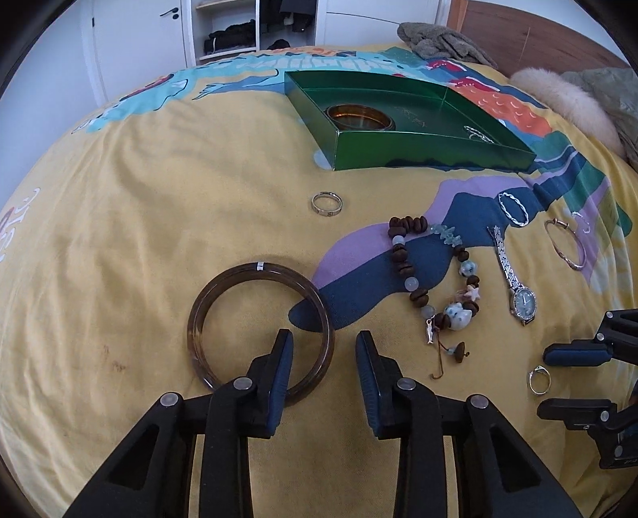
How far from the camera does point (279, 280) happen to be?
0.13 metres

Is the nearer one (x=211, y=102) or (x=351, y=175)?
(x=351, y=175)

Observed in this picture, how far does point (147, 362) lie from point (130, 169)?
0.20 meters

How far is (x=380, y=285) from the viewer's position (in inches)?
5.16

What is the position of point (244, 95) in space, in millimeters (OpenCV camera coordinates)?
(-106, -234, 283)

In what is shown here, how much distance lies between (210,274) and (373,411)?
109 millimetres

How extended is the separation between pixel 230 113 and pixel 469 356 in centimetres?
32.7

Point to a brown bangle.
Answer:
(261,328)

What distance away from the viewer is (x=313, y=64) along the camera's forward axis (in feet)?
1.39

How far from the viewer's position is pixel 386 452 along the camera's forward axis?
0.08 meters

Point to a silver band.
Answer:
(328,203)

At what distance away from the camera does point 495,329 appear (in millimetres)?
117

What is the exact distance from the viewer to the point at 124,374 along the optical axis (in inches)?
3.51

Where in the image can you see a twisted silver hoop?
(513, 209)

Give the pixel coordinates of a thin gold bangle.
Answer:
(567,245)

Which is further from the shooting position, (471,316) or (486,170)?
(486,170)

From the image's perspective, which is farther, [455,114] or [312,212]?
[455,114]

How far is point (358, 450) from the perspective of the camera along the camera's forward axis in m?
0.08

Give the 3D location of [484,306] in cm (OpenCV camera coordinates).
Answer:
(10.1, 2.8, 12.5)

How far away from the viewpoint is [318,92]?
0.30m

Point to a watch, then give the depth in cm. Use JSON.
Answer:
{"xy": [515, 284], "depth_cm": 13.3}

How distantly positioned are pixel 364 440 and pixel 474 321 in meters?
0.09

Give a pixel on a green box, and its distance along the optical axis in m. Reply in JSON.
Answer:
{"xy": [419, 147], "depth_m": 0.185}
